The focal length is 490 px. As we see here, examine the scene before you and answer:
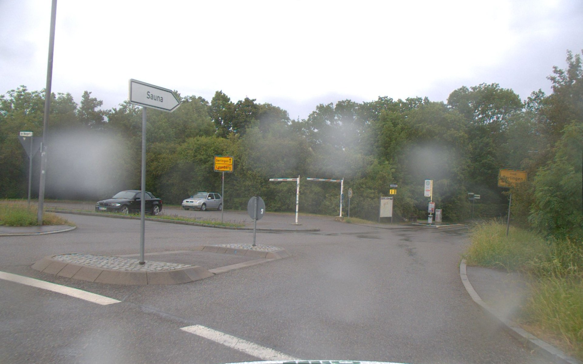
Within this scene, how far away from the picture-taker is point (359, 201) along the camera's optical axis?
39.1 meters

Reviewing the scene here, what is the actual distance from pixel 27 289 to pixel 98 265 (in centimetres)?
111

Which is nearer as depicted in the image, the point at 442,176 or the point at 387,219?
the point at 387,219

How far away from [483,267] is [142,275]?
7.60m

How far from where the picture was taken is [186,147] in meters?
43.2

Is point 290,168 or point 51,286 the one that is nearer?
point 51,286

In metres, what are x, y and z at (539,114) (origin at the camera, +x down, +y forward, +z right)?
(-2.19, 17.48, 8.68)

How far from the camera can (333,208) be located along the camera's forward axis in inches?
1551

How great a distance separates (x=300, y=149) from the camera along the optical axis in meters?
41.9

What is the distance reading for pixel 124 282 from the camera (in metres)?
6.75

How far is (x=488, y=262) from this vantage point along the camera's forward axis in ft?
38.6

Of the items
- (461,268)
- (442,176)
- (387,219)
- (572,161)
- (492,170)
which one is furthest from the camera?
(492,170)

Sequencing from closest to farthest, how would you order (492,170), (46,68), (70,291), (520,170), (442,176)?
(70,291) < (46,68) < (520,170) < (442,176) < (492,170)

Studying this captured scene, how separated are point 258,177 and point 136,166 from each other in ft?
39.1

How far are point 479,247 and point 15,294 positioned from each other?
10133 mm

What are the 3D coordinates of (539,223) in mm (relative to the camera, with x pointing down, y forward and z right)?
(1136, 13162, 6518)

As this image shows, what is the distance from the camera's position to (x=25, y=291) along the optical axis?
6.04 metres

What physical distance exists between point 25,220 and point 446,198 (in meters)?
50.8

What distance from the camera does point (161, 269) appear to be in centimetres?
726

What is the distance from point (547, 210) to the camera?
43.0ft

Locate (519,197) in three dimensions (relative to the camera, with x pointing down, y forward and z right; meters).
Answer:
(0.64, 17.91, 8.17)

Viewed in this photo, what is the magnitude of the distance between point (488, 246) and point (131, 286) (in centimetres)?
942

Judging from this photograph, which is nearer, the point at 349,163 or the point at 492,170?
the point at 349,163
